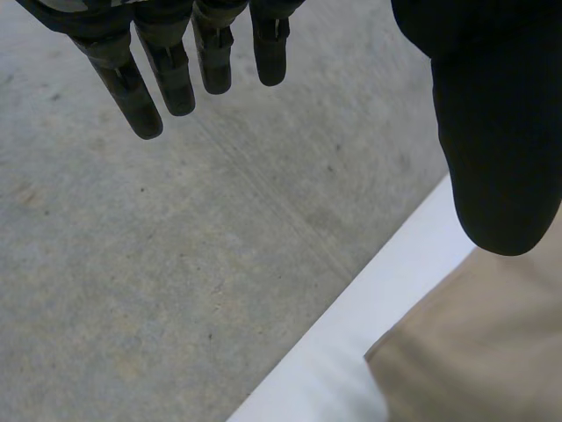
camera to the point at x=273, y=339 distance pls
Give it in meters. 0.512 m.
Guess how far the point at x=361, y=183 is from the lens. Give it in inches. 22.5 in.
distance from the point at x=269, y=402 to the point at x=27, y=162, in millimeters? 451 mm.
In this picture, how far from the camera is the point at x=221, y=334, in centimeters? 49.5 cm.
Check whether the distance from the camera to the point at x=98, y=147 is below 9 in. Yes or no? No.
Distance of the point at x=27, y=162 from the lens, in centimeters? 45.7 cm.
